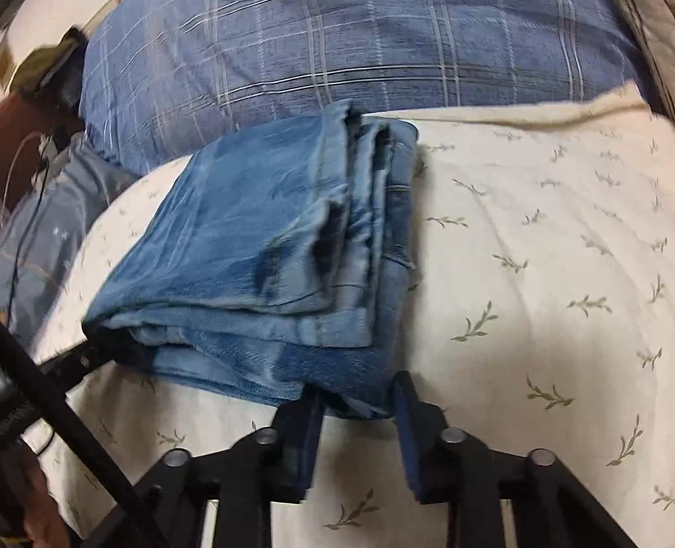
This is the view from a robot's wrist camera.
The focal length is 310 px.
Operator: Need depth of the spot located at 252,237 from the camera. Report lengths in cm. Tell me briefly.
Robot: It's about 13.9 cm away.
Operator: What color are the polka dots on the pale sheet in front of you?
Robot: The pale sheet has small green leafy sprigs on it, not polka dots.
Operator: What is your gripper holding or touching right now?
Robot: The edge of the folded denim
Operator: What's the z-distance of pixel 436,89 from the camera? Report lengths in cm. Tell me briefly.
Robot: Depth: 30.7 cm.
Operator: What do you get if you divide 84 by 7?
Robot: 12
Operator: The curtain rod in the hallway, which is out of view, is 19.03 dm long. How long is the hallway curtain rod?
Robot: 19.03 dm
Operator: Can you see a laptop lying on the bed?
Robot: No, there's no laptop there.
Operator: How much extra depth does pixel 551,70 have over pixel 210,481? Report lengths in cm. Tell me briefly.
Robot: Approximately 17.3 cm.
